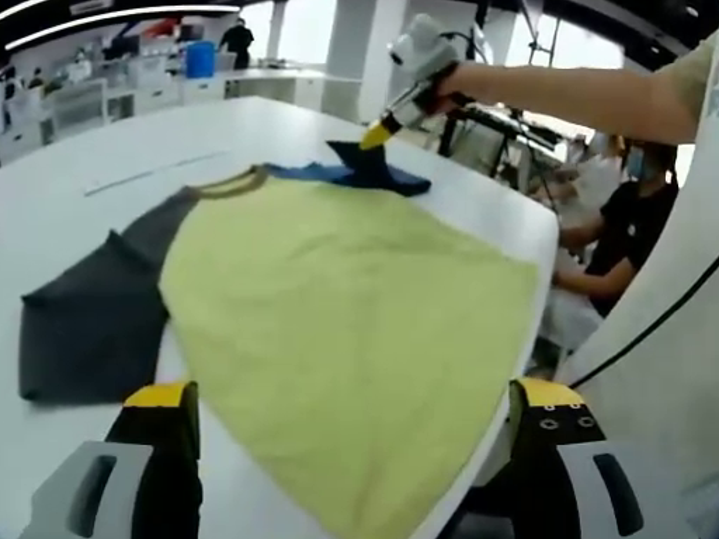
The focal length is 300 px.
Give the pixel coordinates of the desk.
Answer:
(4, 230)

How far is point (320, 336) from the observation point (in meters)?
0.224

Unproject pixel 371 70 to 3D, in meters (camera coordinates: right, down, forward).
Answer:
(0.184, -2.796, 3.539)

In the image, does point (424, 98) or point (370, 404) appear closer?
point (370, 404)

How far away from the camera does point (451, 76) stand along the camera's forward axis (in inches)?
11.92

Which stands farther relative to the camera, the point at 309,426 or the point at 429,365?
the point at 429,365

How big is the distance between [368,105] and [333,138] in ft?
12.761

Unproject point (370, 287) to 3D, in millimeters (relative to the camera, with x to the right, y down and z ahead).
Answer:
(10, 16, 278)

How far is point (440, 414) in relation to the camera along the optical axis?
188 millimetres

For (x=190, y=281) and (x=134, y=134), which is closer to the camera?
(x=190, y=281)

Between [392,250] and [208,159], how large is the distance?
0.373 m

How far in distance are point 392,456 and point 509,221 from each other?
44.4 centimetres

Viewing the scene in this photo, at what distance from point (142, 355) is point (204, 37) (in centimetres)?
640.6

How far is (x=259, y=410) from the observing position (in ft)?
0.550

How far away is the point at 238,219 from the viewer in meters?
0.320

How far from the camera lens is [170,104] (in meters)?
1.700

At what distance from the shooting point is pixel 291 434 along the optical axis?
16.0cm

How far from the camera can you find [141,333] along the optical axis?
18.2 centimetres
